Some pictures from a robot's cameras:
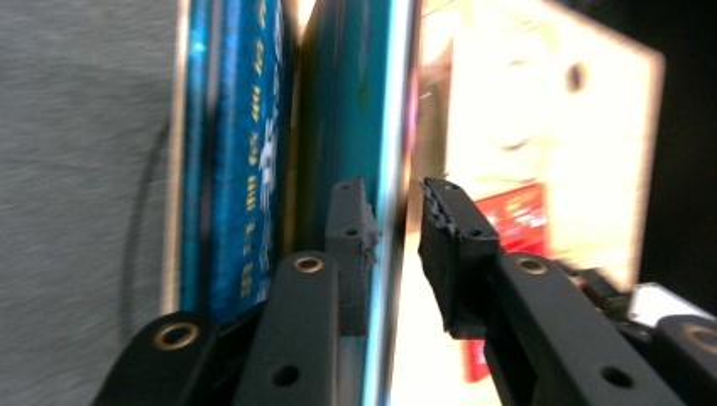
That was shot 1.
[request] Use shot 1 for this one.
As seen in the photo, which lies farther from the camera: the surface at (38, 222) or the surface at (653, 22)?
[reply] the surface at (653, 22)
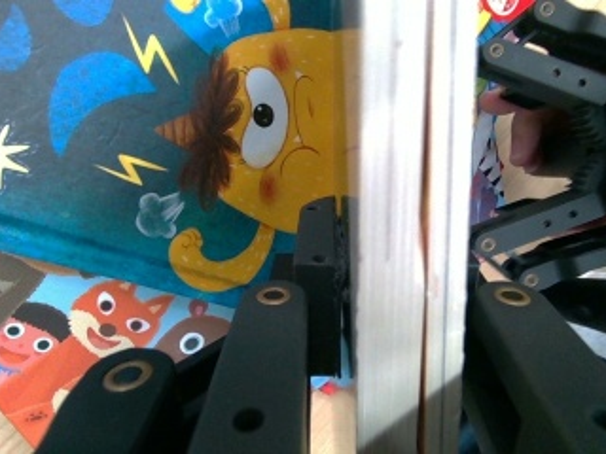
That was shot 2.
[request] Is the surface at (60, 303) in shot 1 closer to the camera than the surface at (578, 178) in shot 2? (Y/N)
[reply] N
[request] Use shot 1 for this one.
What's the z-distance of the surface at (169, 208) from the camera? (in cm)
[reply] 88.3cm
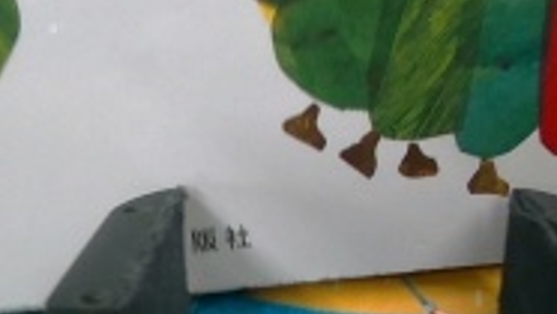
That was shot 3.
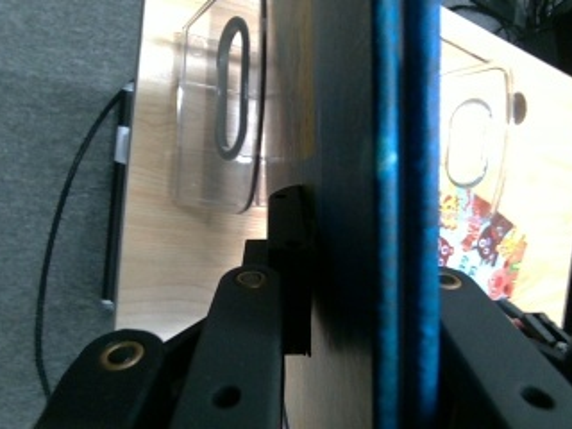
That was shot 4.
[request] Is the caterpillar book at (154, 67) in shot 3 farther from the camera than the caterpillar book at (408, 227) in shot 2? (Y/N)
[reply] Y
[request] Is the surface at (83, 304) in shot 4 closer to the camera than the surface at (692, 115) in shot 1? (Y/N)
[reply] Y
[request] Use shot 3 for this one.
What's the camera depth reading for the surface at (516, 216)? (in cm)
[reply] 8.5cm
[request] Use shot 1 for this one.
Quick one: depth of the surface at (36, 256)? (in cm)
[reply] 76.4cm
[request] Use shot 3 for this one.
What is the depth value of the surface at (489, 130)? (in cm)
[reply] 9.1cm
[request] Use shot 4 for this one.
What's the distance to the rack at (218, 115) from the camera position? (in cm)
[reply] 33.7cm
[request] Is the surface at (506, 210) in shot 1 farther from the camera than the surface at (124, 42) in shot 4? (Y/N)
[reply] N
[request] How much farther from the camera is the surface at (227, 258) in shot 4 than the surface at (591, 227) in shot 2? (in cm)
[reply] 20.0cm
